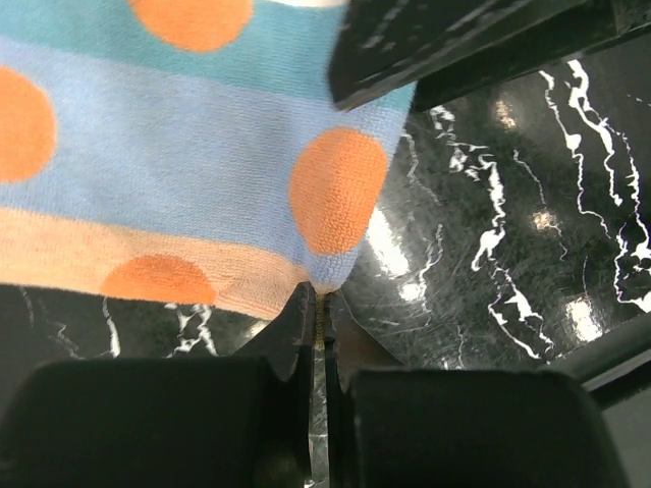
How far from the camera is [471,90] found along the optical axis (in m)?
0.140

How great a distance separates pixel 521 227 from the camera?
0.185 metres

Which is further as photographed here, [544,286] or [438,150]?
[544,286]

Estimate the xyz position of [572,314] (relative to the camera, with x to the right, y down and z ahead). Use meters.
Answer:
(0.125, 0.036, 0.200)

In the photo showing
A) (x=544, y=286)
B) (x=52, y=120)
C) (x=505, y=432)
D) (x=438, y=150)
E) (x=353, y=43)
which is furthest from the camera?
(x=544, y=286)

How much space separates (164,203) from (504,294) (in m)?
0.160

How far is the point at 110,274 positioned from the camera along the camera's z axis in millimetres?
154

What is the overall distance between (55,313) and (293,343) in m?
0.143

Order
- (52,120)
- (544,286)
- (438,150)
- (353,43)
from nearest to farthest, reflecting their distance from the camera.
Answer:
1. (353,43)
2. (52,120)
3. (438,150)
4. (544,286)

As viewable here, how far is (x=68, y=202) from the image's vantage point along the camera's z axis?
5.77 inches

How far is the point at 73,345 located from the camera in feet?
0.592

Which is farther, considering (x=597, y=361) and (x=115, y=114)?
(x=597, y=361)

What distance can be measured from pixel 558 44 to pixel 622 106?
0.083 metres

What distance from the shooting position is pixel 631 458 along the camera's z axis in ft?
0.731

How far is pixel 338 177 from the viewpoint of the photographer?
131 millimetres

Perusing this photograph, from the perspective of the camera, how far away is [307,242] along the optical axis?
138mm

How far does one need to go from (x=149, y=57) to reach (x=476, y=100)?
0.129m

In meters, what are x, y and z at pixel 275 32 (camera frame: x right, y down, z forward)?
(-0.017, -0.073, 0.137)

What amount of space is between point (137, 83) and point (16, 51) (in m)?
0.039

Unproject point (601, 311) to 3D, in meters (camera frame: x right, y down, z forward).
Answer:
(0.141, 0.034, 0.201)

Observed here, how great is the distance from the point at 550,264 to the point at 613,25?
0.112 m

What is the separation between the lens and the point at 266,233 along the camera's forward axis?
0.150 meters

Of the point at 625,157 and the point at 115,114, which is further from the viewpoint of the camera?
the point at 625,157
